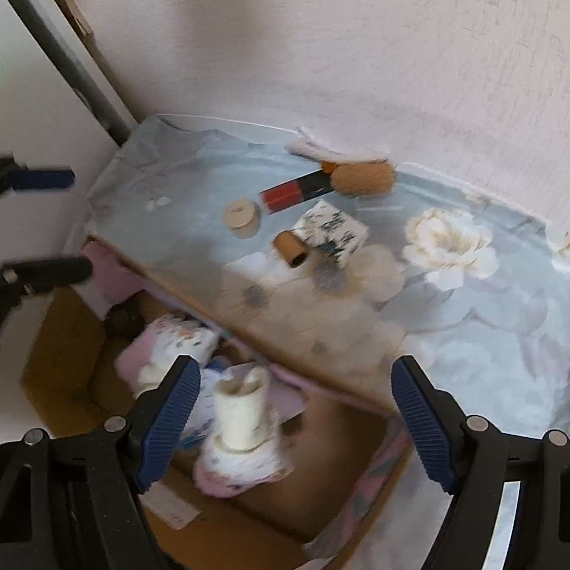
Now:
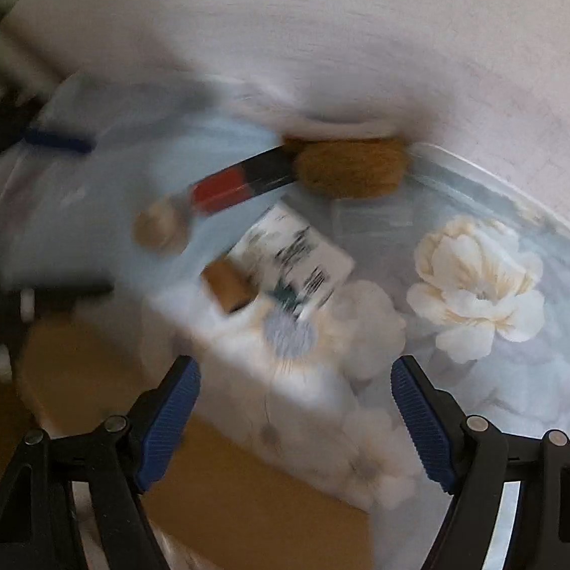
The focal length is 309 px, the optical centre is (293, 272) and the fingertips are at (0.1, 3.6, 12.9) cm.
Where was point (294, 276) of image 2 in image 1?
[334, 236]
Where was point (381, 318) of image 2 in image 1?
[388, 266]
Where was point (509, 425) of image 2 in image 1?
[489, 337]
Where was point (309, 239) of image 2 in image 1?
[342, 217]
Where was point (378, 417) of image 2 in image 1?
[394, 327]
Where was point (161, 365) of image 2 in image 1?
[235, 310]
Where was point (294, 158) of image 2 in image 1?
[329, 176]
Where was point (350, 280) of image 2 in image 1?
[366, 244]
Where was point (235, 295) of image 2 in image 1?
[296, 251]
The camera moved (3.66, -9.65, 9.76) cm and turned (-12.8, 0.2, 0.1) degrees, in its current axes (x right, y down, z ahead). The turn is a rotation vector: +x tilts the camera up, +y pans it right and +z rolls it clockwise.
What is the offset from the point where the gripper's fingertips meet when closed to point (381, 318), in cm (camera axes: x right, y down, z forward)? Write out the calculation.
Match in image 1: (388, 266)
Lens distortion: small
Corrected for the turn = (388, 266) rotated by (12.8, -0.2, -0.1) degrees = (390, 195)
Parallax in y = 195 - 318 = -123 px
Pixels from centre = 195 - 272 = -77 px
Depth = (focal length * move down - pixels from centre * move ahead) / parallax = (309 * (-9.65) - (-77) * 9.76) / (-123) = (-2981.85 - (-751.52)) / (-123) = -2230.33 / (-123) = 18.1 cm
Right of the camera: about 5.3 cm
Down from the camera: about 2.8 cm
From the fingertips = (right, down, depth) - fingertips = (5.3, 2.8, 18.1) - (0.1, 3.6, 12.9) = (5.2, -0.8, 5.2) cm
Between the fingers? no
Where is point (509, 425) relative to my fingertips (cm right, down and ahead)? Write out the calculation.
Match in image 1: (489, 337)
Lens distortion: too large to triangulate
Depth by eye: about 14.6 cm
Right of the camera: about 14.2 cm
Down from the camera: about 10.1 cm
From the fingertips = (right, down, depth) - fingertips = (14.2, 10.1, 14.6) - (0.1, 3.6, 12.9) = (14.1, 6.5, 1.7) cm
Between the fingers? no
